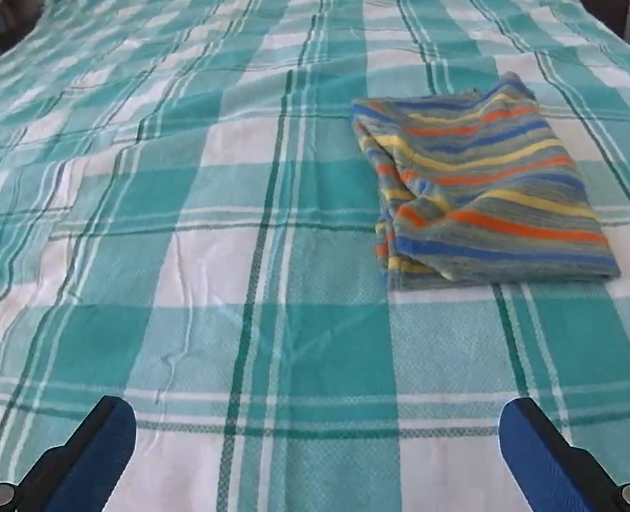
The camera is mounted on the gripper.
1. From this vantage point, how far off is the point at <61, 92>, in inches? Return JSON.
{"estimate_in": 25.8}
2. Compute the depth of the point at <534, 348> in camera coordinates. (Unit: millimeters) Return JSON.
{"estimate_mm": 256}
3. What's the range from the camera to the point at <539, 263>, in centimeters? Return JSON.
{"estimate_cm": 28.6}
